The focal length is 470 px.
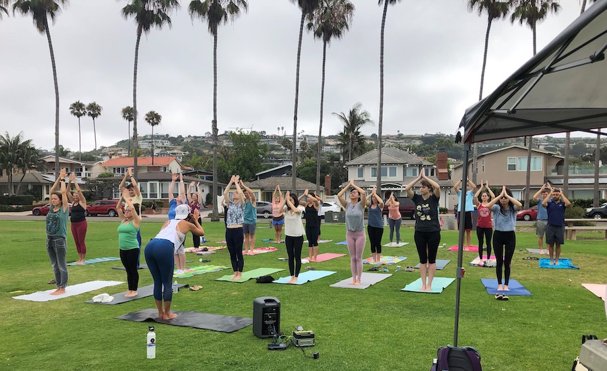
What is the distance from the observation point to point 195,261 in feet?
43.4

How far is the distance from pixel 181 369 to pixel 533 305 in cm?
558

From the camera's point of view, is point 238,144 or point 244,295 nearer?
point 244,295

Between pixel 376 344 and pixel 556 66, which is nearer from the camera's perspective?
pixel 556 66

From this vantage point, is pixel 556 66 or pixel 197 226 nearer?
pixel 556 66

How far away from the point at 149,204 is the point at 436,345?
47.9 meters

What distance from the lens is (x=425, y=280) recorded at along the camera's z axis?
8.79m

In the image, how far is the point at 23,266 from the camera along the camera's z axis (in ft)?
40.5

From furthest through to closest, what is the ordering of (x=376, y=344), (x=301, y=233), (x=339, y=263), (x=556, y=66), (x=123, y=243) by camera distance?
(x=339, y=263), (x=301, y=233), (x=123, y=243), (x=376, y=344), (x=556, y=66)

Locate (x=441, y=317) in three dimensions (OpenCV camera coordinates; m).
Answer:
(1.98, 1.90, 6.84)

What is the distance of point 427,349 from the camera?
17.7 feet

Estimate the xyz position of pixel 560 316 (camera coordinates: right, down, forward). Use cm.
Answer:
(367, 187, 678)

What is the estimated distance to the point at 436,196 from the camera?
841 centimetres

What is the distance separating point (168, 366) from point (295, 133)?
104ft

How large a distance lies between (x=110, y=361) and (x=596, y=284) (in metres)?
8.73

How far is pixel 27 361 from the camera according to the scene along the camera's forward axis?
5.13 m

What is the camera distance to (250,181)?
70125 millimetres

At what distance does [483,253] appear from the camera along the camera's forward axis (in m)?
13.7

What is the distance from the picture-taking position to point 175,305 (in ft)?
25.4

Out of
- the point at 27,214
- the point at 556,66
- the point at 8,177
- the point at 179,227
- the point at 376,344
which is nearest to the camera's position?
the point at 556,66

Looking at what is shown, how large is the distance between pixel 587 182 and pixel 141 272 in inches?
1867

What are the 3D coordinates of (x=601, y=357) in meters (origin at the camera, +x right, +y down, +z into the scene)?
(2.15, 1.24, 3.43)

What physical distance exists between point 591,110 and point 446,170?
4293 centimetres
